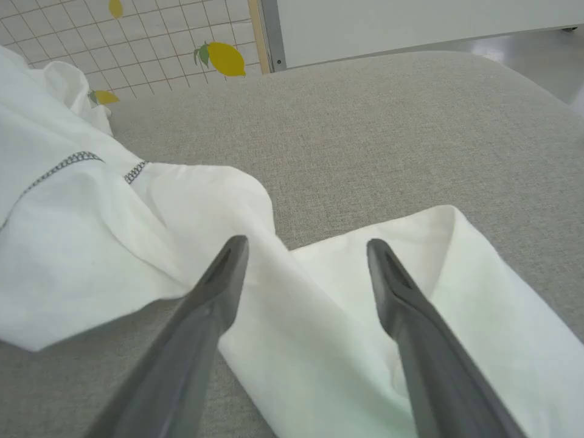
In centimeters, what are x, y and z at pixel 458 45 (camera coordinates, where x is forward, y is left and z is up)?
(99.8, -57.2, 59.8)

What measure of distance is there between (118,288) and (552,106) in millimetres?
364

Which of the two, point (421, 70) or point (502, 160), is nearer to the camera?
point (502, 160)

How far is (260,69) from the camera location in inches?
30.15

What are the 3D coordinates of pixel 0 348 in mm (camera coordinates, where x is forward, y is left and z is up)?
(153, 155, -69)

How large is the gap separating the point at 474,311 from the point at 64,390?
0.197 metres

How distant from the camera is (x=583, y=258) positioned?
15.5 cm

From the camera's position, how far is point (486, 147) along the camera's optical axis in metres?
0.211

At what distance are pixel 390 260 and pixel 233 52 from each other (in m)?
0.787

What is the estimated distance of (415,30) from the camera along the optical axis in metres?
0.900

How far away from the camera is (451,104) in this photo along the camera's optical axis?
250 millimetres

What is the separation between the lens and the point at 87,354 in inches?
5.76

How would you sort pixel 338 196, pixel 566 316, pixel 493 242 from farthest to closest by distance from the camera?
1. pixel 338 196
2. pixel 493 242
3. pixel 566 316

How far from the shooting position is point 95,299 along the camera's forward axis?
14.5 centimetres

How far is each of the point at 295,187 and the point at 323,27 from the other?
0.867m

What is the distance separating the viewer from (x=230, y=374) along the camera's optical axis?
0.138m

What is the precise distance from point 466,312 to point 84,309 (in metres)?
0.183

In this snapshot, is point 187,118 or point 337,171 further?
point 187,118

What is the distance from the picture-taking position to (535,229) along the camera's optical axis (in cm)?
16.6

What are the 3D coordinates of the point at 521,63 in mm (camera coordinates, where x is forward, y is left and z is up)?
(952, -760, 517)

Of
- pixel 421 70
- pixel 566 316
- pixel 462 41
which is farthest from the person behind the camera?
pixel 462 41

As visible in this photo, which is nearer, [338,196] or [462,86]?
[338,196]

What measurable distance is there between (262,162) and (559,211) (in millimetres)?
194
